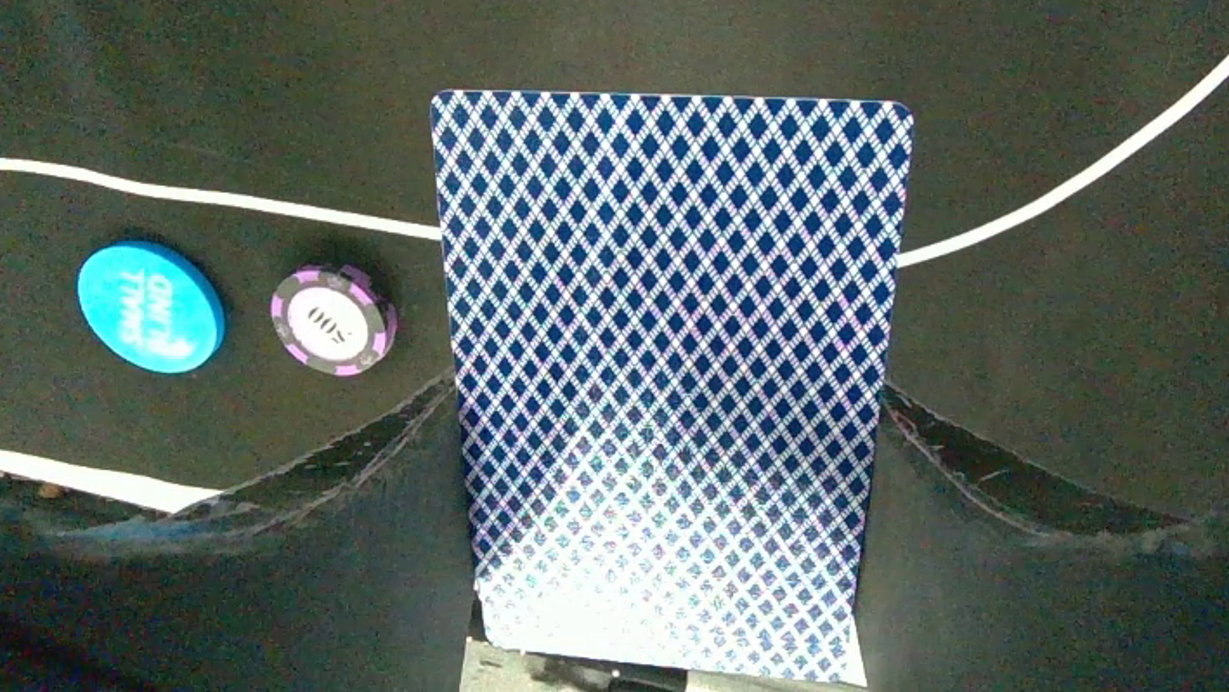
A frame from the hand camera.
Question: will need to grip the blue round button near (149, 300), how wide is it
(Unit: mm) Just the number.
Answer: 50

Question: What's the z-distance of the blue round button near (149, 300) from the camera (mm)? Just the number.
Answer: 258

